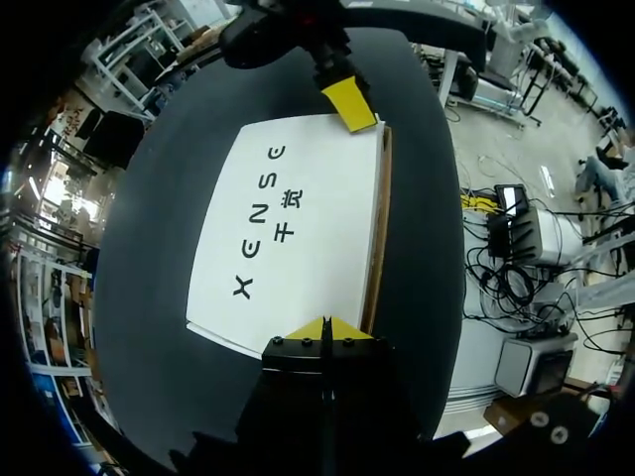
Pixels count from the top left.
Input: What distance separates the box located at (293, 223) from the camera?
A) 62.9 cm B) 13.8 cm C) 29.5 cm
Output: B) 13.8 cm
Input: I want to know how far the surface at (311, 380) is from the camera.
A) 23.1 cm B) 43.7 cm C) 6.4 cm D) 12.2 cm
Output: C) 6.4 cm
Input: What is the distance between the camera and the surface at (478, 108)?
A) 62.3 cm B) 101.3 cm
Output: B) 101.3 cm
Input: distance from camera to the surface at (257, 73)?
A) 29.6 cm B) 97.3 cm C) 53.6 cm D) 176.5 cm
Output: A) 29.6 cm
